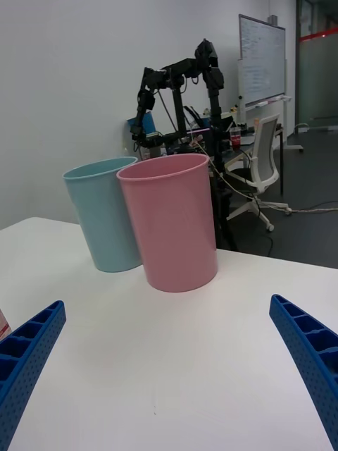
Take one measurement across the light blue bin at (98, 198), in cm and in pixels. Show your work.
Real span ~ 26.6 cm
Edge pixels: (98, 162), (118, 271)
Apparent span = sqrt((118 - 98)**2 + (271 - 162)**2) = 111 px
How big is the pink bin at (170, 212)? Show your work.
Real span ~ 26.4 cm
Edge pixels: (161, 157), (176, 291)
Apparent span = sqrt((176 - 161)**2 + (291 - 157)**2) = 135 px
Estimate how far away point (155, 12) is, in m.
2.282
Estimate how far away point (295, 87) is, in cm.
596.3
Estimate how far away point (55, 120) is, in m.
1.714
